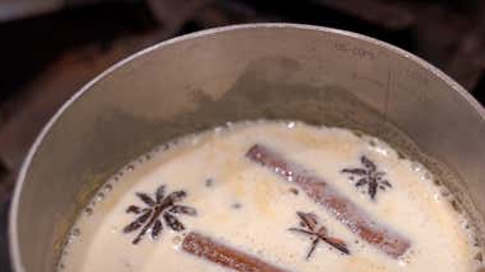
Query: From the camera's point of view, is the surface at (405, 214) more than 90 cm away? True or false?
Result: False.
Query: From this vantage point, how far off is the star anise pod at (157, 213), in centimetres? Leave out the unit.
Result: 41.1
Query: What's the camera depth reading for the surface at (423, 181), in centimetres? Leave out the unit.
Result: 41.9
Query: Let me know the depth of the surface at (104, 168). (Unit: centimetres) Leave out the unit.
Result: 41.9
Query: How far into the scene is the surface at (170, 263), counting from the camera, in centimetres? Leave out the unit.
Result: 39.6
